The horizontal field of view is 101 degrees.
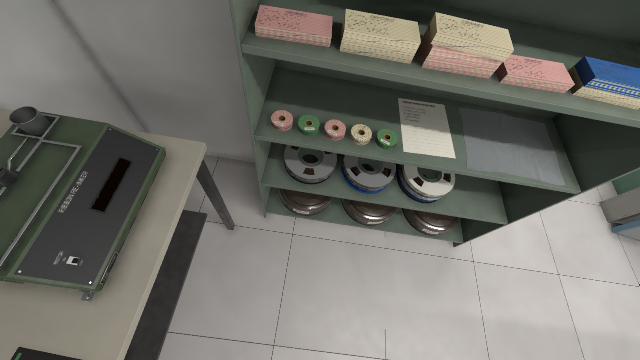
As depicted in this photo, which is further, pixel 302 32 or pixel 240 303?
pixel 240 303

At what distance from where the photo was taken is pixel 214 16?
39.31 inches

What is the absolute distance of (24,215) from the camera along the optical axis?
0.631 meters

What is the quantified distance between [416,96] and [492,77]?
466 mm

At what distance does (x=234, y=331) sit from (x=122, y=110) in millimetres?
1366

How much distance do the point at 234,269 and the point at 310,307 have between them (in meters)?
0.494

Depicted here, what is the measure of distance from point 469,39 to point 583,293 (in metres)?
2.117

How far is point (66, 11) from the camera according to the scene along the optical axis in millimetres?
1050

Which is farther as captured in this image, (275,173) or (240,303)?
(240,303)

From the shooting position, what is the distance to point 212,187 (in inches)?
45.28

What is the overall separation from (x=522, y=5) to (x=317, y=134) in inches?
30.08

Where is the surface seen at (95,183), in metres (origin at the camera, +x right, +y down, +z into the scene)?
(-0.607, 0.009, 0.716)

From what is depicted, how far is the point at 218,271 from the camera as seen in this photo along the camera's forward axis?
1540mm

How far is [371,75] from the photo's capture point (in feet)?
2.218

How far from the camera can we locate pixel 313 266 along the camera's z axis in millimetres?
1622

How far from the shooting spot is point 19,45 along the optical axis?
935 millimetres

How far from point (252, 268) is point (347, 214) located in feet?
2.167

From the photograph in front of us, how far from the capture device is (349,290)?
1584 millimetres

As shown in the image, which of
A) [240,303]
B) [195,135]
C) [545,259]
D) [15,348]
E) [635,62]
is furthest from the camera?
[545,259]

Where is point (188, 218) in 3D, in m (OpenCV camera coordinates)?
(-0.696, 0.204, 1.402)

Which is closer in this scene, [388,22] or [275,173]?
[388,22]

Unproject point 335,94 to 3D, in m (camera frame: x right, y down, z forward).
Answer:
(0.065, -0.356, 1.104)

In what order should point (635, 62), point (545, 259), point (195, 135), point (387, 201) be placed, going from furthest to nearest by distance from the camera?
1. point (545, 259)
2. point (195, 135)
3. point (387, 201)
4. point (635, 62)
